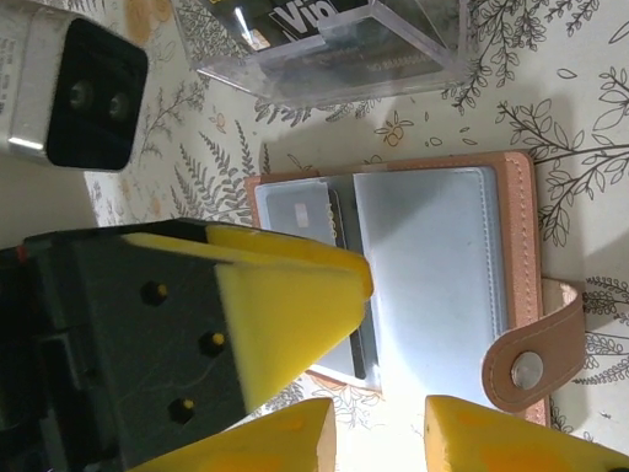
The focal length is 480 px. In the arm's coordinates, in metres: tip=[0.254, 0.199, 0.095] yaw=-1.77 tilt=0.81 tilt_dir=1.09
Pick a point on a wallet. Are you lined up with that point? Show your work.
Wallet: at (464, 322)
Spot straight below the gripper: (559, 306)
Offset right in the picture ~ -0.031 m
Offset up in the picture ~ -0.012 m
Picture right, in the arm's axes = (cos(yaw), sin(yaw)) = (cos(-1.77), sin(-1.77)) = (-0.198, -0.980)
Picture up, in the arm's axes = (-sin(yaw), cos(yaw)) = (0.980, -0.198)
Move = offset right * picture right + offset up * picture up = -0.031 * (-0.198, -0.980) + (-0.012) * (0.980, -0.198) = (-0.006, 0.033) m
New position = tip + move = (0.254, 0.199) + (-0.006, 0.033) = (0.248, 0.232) m
Length of the move = sqrt((-0.006)**2 + 0.033**2) = 0.034 m
Lined up (within 0.02 m)? 0.034 >= 0.02, so no
